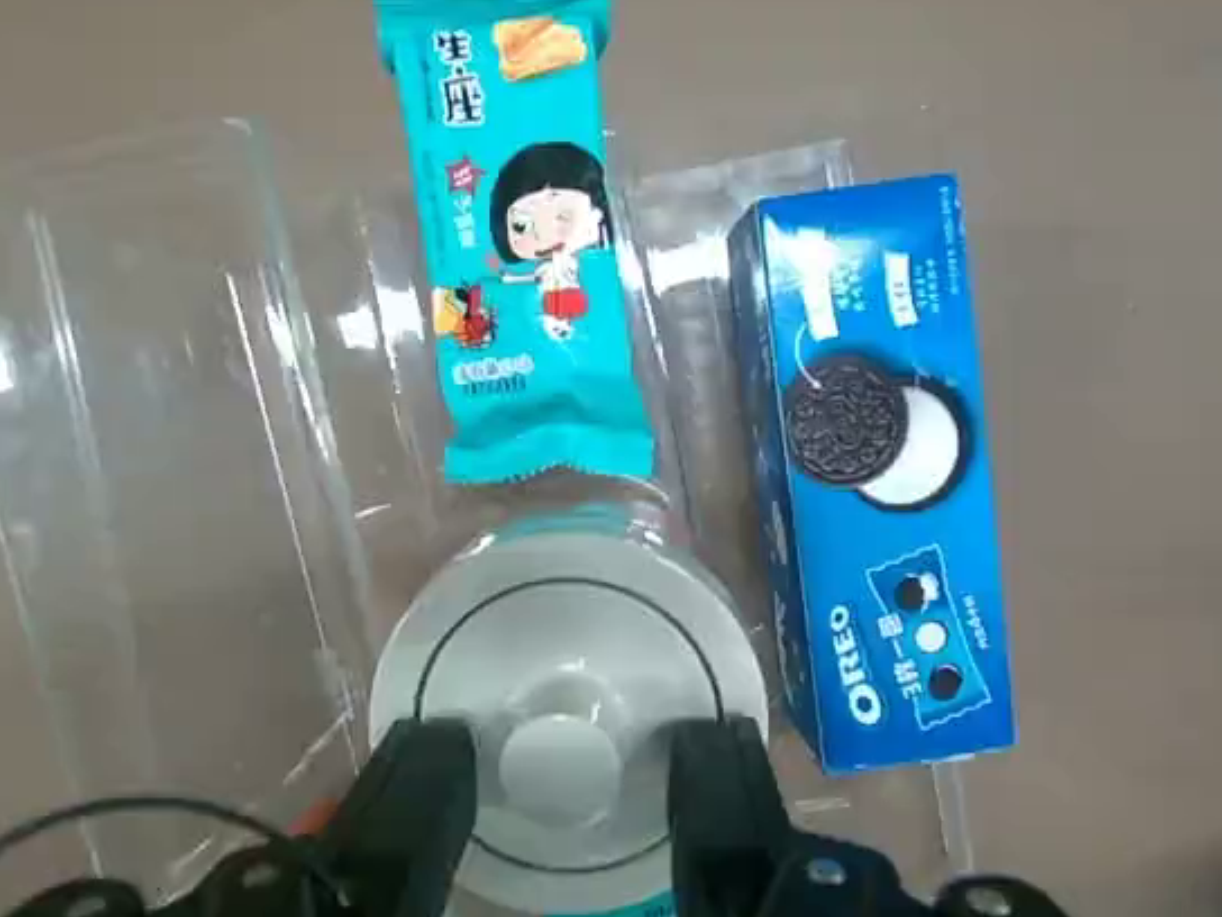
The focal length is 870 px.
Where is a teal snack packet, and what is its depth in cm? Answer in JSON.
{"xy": [493, 59], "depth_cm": 20.5}
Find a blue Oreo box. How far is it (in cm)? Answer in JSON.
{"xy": [845, 277], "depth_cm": 25.3}
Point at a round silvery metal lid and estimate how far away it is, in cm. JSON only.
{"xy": [571, 643], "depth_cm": 16.4}
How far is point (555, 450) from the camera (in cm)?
22.1
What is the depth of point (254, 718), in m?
0.345
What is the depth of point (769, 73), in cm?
32.9
